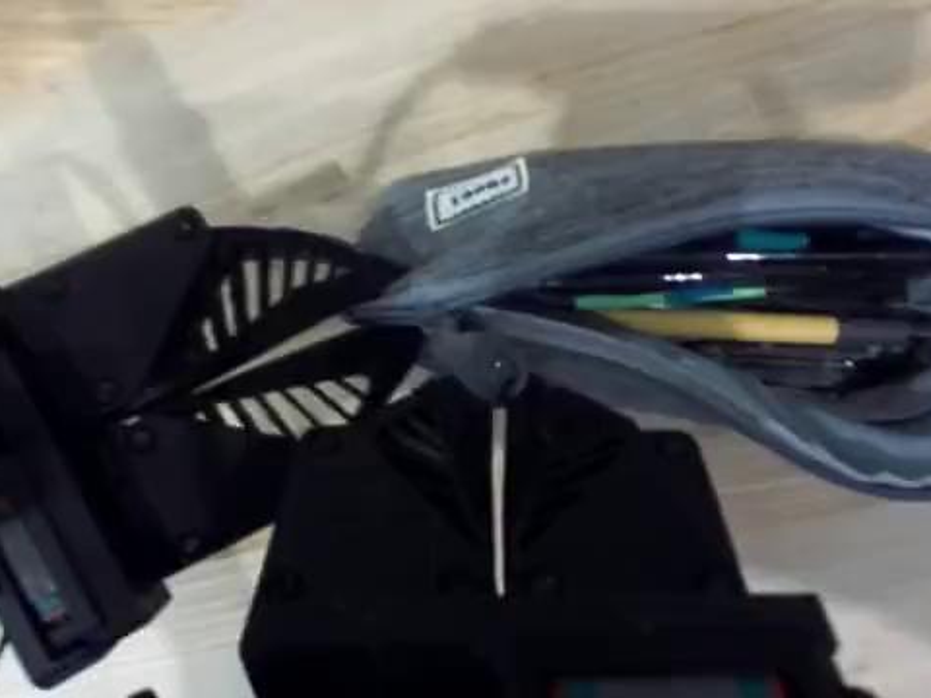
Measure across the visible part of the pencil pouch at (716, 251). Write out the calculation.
Physical span: about 9.2 cm
Edge pixels: (676, 415), (744, 142)
Span in pixels = sqrt((744 - 676)^2 + (415 - 142)^2) = 281 px
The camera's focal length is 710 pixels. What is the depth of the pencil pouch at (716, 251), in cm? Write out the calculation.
Distance = focal length * physical span / span in pixels = 710 * 9.2 / 281 = 23.2 cm
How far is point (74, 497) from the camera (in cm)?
16.2
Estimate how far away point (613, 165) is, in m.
0.228
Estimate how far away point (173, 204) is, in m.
0.301
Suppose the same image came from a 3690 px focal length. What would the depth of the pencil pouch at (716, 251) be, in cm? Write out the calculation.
Distance = focal length * physical span / span in pixels = 3690 * 9.2 / 281 = 120.8 cm
